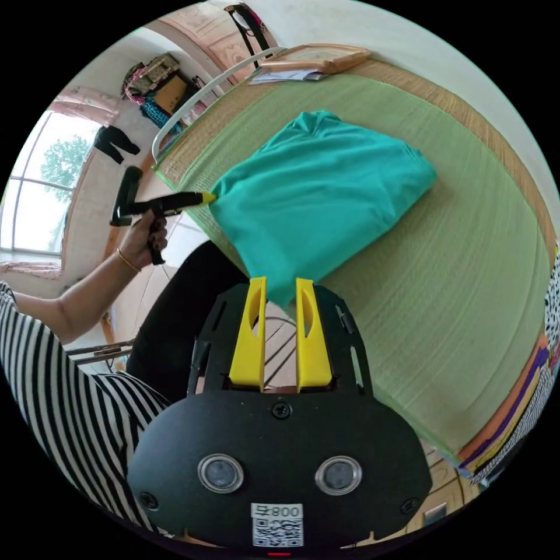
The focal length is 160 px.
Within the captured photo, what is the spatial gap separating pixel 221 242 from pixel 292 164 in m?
0.218

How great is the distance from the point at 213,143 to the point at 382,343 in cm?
72.1

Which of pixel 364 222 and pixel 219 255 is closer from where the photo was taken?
pixel 364 222

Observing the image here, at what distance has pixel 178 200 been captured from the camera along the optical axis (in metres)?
0.255

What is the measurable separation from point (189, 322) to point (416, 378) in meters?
0.446

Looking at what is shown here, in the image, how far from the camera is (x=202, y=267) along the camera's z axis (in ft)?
1.054

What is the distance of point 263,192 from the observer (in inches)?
10.40

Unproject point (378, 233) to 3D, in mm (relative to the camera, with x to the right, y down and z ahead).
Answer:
(159, -83, 237)

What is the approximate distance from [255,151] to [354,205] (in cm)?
28.4

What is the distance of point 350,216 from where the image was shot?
0.233 metres

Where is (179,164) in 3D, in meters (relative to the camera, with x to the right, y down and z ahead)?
(-0.393, -0.450, 0.451)

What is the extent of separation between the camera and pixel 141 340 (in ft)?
0.887

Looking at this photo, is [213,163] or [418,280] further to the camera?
[213,163]

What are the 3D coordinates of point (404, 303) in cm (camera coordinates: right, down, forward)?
(20.7, 3.5, 23.2)

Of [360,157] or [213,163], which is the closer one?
[360,157]

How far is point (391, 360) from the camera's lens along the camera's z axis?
230 millimetres

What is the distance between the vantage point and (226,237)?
32.4cm

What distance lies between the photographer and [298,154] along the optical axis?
0.273m

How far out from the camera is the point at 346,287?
0.868 feet

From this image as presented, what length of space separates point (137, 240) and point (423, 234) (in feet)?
1.712

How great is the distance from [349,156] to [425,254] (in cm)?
22.9
